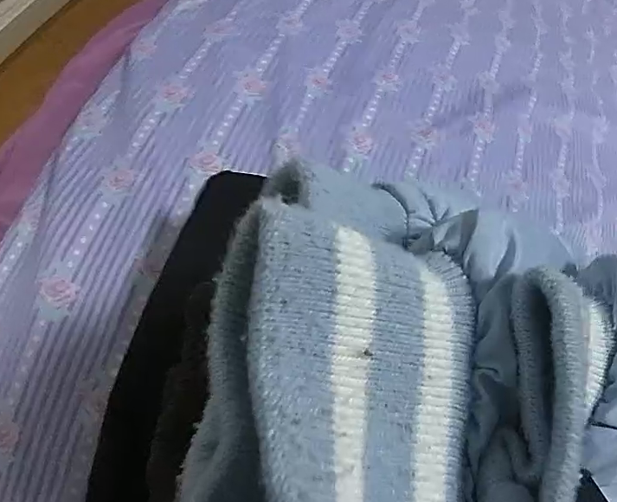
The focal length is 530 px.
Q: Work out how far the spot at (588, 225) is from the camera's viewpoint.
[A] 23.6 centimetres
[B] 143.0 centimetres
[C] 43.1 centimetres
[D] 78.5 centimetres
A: [C] 43.1 centimetres
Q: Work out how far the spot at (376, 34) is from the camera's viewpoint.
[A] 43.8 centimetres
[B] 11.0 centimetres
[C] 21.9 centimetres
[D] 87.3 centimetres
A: [A] 43.8 centimetres
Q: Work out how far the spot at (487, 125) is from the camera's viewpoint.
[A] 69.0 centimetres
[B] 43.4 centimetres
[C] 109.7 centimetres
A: [B] 43.4 centimetres
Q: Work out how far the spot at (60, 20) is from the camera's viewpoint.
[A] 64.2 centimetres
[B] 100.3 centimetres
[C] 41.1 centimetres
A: [B] 100.3 centimetres
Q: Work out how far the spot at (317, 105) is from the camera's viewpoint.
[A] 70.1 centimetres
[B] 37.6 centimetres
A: [B] 37.6 centimetres
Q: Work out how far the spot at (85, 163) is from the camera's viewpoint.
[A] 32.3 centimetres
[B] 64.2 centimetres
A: [A] 32.3 centimetres
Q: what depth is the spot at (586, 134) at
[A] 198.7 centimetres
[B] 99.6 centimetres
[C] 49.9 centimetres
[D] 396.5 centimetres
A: [C] 49.9 centimetres
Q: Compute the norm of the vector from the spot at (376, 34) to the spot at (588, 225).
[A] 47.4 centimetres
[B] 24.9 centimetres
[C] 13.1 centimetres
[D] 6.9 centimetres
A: [B] 24.9 centimetres
